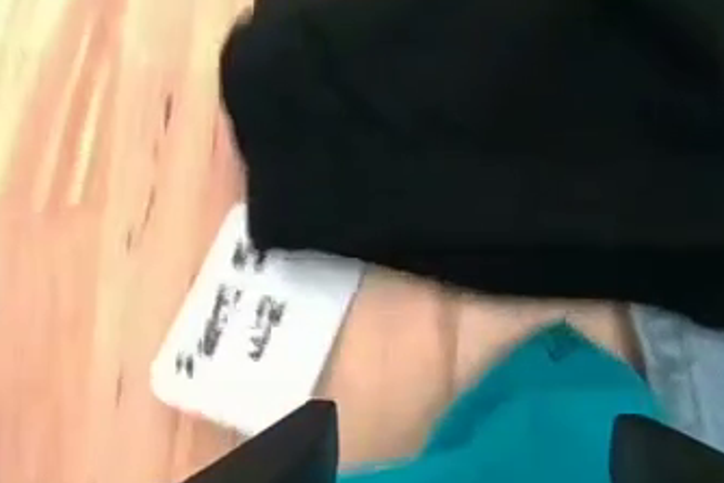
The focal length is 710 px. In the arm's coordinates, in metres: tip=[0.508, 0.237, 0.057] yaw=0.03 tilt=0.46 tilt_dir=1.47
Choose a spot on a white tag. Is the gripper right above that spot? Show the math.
White tag: at (259, 325)
Spot straight below the gripper: (441, 443)
Offset right in the picture ~ -0.041 m
Offset up in the picture ~ 0.026 m
Picture right, in the arm's axes = (cos(yaw), sin(yaw)) = (cos(0.03), sin(0.03)) = (1.000, 0.030)
Picture up, in the arm's axes = (-sin(yaw), cos(yaw)) = (-0.030, 1.000)
Move = offset right * picture right + offset up * picture up = -0.041 * (1.000, 0.030) + 0.026 * (-0.030, 1.000) = (-0.042, 0.025) m
Target = tip + move = (0.508, 0.237) + (-0.042, 0.025) = (0.466, 0.262) m
Length of the move = sqrt((-0.042)**2 + 0.025**2) = 0.049 m
Lined up (within 0.02 m)? 0.049 >= 0.02, so no
